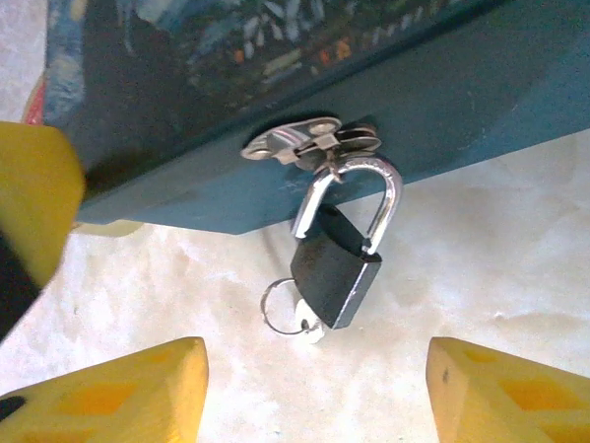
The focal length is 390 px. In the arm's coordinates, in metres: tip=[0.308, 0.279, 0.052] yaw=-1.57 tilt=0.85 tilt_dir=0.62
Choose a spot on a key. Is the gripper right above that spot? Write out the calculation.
Key: pixel (308, 329)
Where the gripper would land: (388, 339)
Error right in the picture ≈ -0.032 m
Error up in the picture ≈ 0.002 m
Picture right, in the arm's axes = (cos(yaw), sin(yaw)) = (cos(-1.57), sin(-1.57)) = (0.001, -1.000)
Picture up, in the arm's axes = (-sin(yaw), cos(yaw)) = (1.000, 0.001)
Move = error right · picture right + error up · picture up = -0.032 · (0.001, -1.000) + 0.002 · (1.000, 0.001) = (0.002, 0.032) m
Goal = tip + move = (0.308, 0.279) + (0.002, 0.032) = (0.310, 0.311) m
Length of the move = √(0.002² + 0.032²) = 0.032 m
Lined up (within 0.02 m)? 0.032 ≥ 0.02, so no
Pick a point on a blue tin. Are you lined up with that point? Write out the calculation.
Blue tin: pixel (443, 58)
Where the gripper would land: (388, 339)
Error right in the picture ≈ 0.041 m
Error up in the picture ≈ 0.051 m
Picture right, in the arm's axes = (cos(yaw), sin(yaw)) = (cos(-1.57), sin(-1.57)) = (0.001, -1.000)
Picture up, in the arm's axes = (-sin(yaw), cos(yaw)) = (1.000, 0.001)
Move = error right · picture right + error up · picture up = 0.041 · (0.001, -1.000) + 0.051 · (1.000, 0.001) = (0.051, -0.041) m
Goal = tip + move = (0.308, 0.279) + (0.051, -0.041) = (0.359, 0.238) m
Length of the move = √(0.051² + (-0.041)²) = 0.065 m
Lined up (within 0.02 m)? 0.065 ≥ 0.02, so no
